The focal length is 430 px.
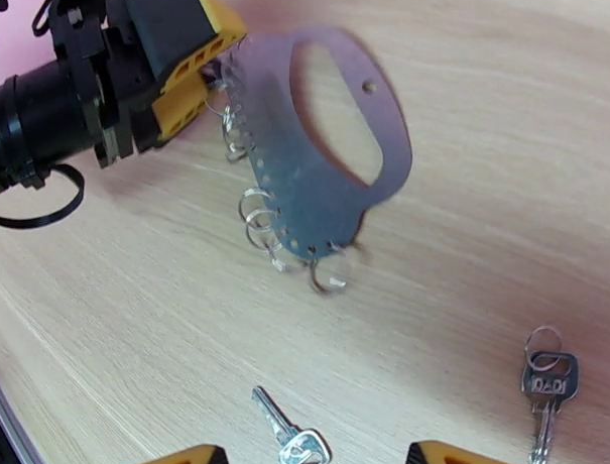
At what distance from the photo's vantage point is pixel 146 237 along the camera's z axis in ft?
0.87

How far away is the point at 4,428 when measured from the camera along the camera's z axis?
305 millimetres

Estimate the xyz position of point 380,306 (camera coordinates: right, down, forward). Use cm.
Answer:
(3.3, 3.3, 18.4)

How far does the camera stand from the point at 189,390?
21.6 cm

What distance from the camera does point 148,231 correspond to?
26.6 cm

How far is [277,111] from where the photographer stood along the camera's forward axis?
9.62 inches

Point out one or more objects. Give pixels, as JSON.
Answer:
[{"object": "keyring", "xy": [298, 188]}]

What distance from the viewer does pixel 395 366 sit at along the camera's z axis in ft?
0.57

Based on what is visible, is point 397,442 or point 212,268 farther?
point 212,268

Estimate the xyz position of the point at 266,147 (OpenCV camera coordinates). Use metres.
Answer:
(-0.022, -0.048, 0.240)

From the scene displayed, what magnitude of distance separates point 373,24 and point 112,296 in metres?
0.24

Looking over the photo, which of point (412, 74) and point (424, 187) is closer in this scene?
point (424, 187)

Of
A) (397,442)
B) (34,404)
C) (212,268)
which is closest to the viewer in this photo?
(397,442)

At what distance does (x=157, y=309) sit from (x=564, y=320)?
0.716 feet

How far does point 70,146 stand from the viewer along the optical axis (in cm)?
18.5

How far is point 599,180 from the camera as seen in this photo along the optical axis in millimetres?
153

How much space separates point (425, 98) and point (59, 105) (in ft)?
0.60

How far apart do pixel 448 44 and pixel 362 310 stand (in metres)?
0.15
